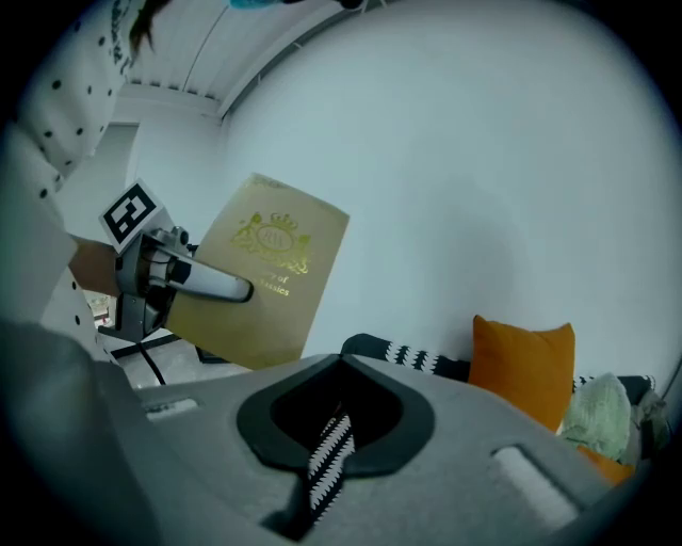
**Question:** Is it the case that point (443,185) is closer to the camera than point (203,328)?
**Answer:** no

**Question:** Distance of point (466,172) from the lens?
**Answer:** about 0.363 meters

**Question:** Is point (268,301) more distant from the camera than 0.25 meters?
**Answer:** no

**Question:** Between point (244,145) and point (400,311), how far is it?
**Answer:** about 1.711 meters

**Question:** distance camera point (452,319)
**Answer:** about 0.441 meters

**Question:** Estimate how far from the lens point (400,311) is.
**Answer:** about 0.536 meters

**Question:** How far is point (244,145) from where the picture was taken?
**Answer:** about 1.050 meters

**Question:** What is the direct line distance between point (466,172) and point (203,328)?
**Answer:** about 0.667 meters

